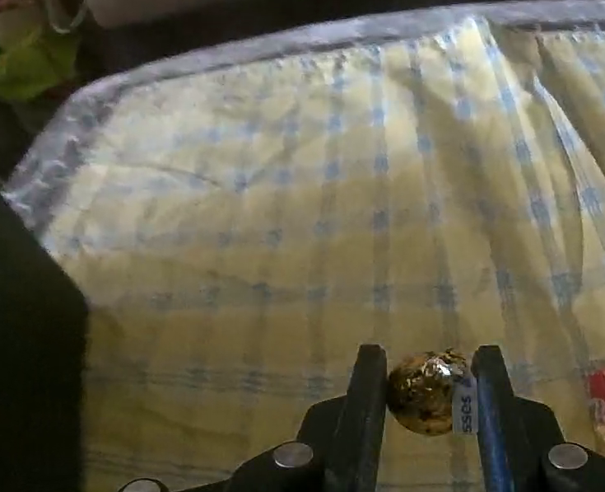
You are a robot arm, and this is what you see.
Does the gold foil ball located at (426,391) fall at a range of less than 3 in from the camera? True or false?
false
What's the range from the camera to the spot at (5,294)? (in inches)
8.0 in
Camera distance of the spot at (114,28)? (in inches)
38.3 in
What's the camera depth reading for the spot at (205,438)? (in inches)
8.2 in
